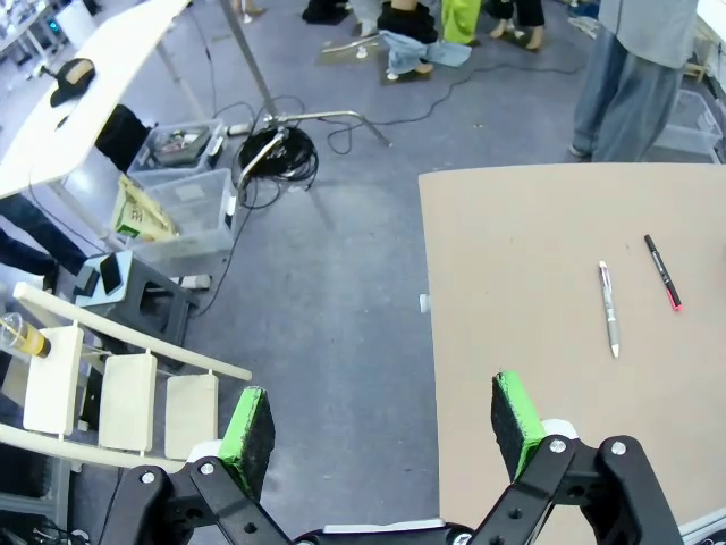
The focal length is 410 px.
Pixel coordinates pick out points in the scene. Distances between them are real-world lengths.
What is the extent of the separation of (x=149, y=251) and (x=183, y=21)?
10.115ft

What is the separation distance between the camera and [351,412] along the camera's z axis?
1399 mm

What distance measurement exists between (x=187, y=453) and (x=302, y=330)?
2.090ft

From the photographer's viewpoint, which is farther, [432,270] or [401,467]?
[401,467]

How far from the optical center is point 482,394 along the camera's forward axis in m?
0.492

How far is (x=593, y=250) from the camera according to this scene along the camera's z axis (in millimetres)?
549

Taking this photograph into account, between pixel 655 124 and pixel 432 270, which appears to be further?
pixel 655 124

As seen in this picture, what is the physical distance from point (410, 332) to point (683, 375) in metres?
1.095

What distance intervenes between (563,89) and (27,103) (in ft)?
17.601

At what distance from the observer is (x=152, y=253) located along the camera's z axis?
1.842 m

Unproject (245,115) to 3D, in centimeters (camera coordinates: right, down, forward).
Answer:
(-70.4, -98.0, 228.7)

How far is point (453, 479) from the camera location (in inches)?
17.68

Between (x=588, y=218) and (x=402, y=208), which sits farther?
(x=402, y=208)

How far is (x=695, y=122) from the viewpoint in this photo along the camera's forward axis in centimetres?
167.6

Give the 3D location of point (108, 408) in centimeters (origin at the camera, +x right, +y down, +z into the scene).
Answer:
(-81.6, 42.0, 110.0)

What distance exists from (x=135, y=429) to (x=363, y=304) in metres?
0.937

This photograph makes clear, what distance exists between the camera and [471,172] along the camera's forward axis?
65.0 cm

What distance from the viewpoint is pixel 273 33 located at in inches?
107.64

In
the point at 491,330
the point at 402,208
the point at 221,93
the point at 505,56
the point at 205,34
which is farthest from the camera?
the point at 205,34

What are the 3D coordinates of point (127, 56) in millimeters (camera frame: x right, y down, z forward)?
(-898, -847, 1230)

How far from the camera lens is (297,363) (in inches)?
59.60

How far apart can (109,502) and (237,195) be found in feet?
5.136

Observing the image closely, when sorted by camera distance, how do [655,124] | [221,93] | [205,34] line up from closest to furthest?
[655,124]
[221,93]
[205,34]
